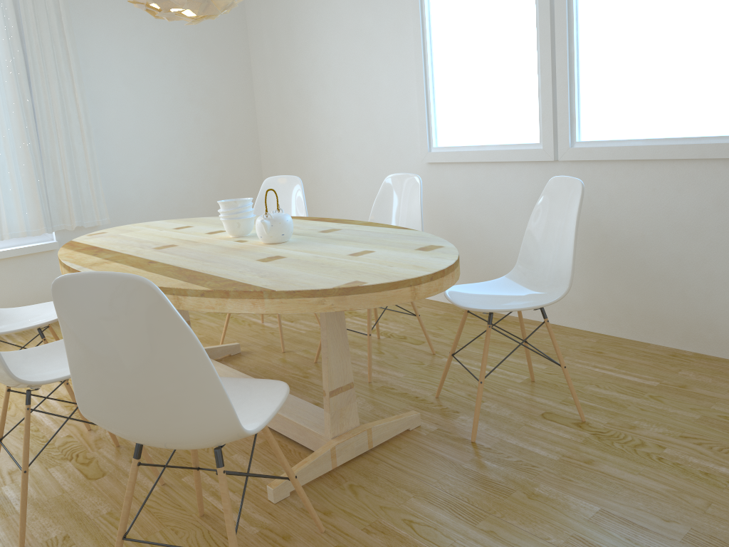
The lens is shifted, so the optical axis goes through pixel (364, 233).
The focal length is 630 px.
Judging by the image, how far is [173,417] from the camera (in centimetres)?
137

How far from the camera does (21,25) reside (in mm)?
4018

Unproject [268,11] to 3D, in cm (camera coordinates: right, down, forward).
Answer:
(-75, -173, 491)

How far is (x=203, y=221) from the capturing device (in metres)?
3.30

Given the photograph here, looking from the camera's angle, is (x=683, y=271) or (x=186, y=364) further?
(x=683, y=271)

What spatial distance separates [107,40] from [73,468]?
3152 millimetres

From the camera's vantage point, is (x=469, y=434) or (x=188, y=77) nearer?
(x=469, y=434)

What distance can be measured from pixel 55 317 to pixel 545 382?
209 centimetres

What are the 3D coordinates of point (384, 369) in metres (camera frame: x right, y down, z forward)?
(0.10, 0.65, 3.01)

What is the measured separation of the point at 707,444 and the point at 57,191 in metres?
3.94

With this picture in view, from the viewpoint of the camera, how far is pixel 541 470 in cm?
206

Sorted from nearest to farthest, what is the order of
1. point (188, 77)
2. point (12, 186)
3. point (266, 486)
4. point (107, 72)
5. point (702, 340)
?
point (266, 486)
point (702, 340)
point (12, 186)
point (107, 72)
point (188, 77)

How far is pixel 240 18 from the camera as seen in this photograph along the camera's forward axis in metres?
5.11

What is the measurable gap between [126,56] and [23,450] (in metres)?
3.32

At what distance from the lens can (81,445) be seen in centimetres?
248

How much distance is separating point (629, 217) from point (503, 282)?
2.87 feet

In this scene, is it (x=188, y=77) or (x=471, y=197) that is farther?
(x=188, y=77)

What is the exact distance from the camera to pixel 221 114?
5.06 meters

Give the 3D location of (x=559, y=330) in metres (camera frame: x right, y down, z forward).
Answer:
(1.04, 0.52, 3.35)

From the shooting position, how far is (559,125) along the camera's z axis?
319 centimetres

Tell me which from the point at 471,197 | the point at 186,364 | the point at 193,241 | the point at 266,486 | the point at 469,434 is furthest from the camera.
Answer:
the point at 471,197

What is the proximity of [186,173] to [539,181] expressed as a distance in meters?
2.78

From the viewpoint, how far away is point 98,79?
4402mm
